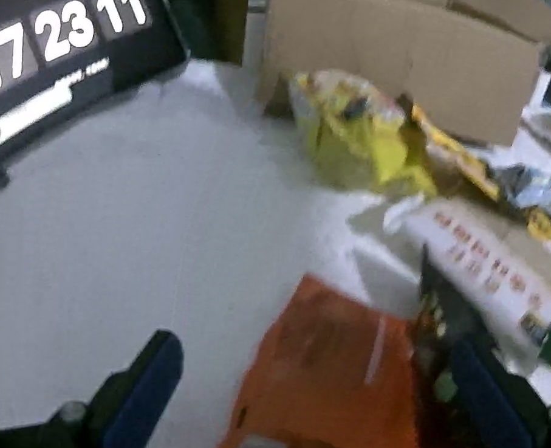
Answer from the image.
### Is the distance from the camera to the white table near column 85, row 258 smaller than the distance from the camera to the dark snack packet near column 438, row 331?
no

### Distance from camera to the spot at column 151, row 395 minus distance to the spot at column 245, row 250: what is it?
-12.4cm

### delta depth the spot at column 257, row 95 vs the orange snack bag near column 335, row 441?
18.2cm

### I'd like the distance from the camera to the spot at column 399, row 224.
21.0cm

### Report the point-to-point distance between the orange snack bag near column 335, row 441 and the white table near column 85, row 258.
16.4cm

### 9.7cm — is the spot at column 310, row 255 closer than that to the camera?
no

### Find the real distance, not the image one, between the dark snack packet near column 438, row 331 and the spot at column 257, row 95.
23.2cm

